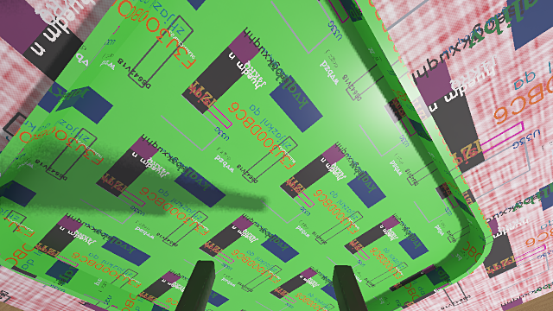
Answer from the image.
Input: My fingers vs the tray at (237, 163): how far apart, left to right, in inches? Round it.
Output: For the tray at (237, 163): 1 inch to the left.
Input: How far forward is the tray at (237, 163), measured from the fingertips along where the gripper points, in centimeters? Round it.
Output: I'd say 4 centimeters.
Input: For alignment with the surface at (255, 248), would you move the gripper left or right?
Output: Left!
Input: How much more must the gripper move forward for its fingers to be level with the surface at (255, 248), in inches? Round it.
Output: 2 inches or so.
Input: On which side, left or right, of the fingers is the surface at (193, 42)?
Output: The answer is left.
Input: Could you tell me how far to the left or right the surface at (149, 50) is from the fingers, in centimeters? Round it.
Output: 6 centimeters to the left, approximately.
